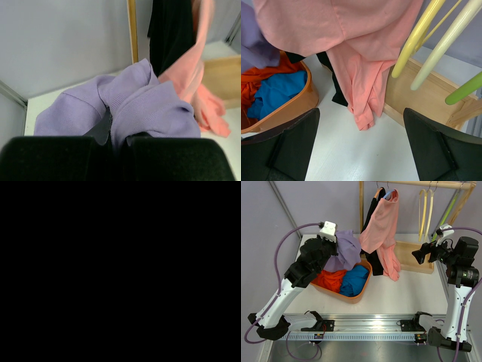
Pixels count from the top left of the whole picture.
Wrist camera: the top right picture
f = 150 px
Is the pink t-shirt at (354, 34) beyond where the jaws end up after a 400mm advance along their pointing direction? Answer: no
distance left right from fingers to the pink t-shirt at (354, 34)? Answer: left: 1.8cm
